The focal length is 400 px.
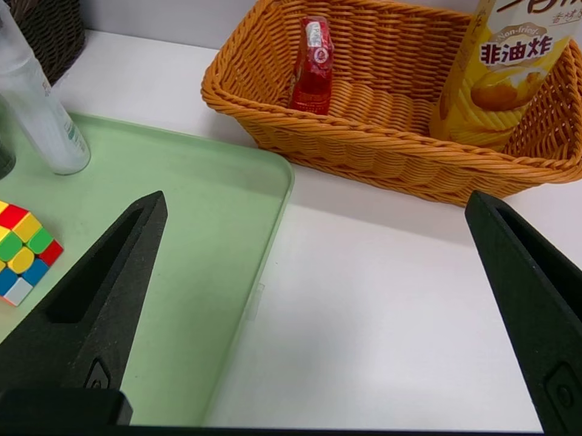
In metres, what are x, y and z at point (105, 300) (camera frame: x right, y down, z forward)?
(-0.039, 0.017, 0.081)

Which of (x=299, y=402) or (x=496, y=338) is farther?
(x=496, y=338)

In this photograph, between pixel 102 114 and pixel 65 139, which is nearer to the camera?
pixel 65 139

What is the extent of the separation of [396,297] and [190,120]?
27.9 centimetres

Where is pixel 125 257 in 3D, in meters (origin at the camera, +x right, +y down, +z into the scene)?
(-0.040, 0.009, 0.094)

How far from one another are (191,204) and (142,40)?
0.943 ft

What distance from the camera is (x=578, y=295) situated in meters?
0.09

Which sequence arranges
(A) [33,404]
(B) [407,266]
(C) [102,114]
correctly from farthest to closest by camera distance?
1. (C) [102,114]
2. (B) [407,266]
3. (A) [33,404]

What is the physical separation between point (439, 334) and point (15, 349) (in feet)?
0.93

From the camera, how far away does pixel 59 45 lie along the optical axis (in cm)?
44.4

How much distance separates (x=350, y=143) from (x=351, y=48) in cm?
17.5

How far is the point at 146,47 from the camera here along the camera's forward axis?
503 millimetres

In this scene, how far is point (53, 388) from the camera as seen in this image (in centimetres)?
6.2

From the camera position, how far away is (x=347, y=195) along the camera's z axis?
1.216ft

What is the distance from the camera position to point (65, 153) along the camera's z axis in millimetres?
351

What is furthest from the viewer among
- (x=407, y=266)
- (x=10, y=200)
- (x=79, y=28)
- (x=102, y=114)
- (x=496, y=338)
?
(x=79, y=28)

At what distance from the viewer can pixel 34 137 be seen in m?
0.33

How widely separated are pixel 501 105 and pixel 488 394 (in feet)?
0.69

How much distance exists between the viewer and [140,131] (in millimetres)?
403

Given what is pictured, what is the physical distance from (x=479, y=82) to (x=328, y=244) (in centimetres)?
16.8

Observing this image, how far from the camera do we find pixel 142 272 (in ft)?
0.35

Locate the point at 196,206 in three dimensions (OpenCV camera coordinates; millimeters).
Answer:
(-86, -10, 357)

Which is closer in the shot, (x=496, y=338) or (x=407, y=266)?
(x=496, y=338)
